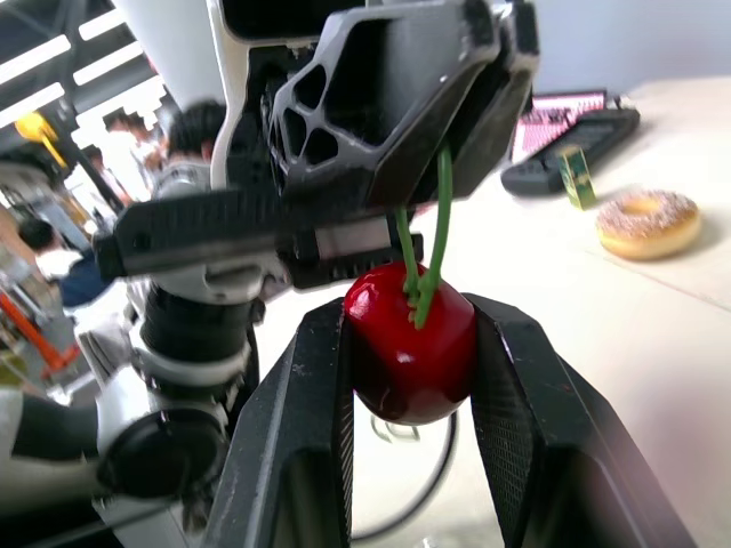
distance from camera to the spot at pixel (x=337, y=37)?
64 mm.
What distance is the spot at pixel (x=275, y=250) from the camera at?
115 mm.
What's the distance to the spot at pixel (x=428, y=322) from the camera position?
78 mm.
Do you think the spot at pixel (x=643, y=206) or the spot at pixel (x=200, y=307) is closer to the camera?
The spot at pixel (x=200, y=307).
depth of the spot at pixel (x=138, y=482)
244 mm.
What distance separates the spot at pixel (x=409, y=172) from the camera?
67 mm.
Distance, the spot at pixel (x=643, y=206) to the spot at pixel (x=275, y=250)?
402 mm.
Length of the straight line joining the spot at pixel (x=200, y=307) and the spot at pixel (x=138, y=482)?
105 mm.
